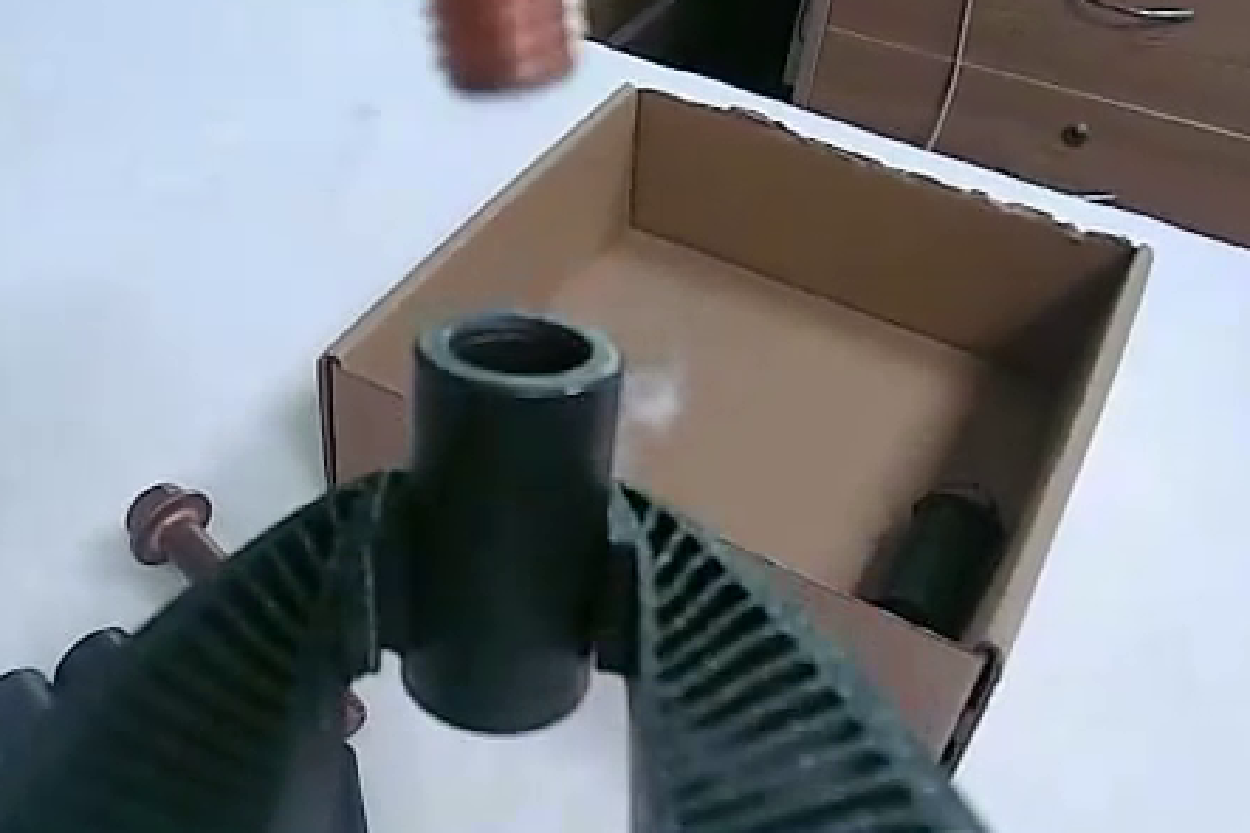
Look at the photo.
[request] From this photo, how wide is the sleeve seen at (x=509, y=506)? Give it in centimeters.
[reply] Approximately 2.0cm.
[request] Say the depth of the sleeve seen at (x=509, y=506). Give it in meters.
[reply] Approximately 0.119m.
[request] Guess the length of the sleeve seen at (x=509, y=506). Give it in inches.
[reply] Approximately 1.7in.
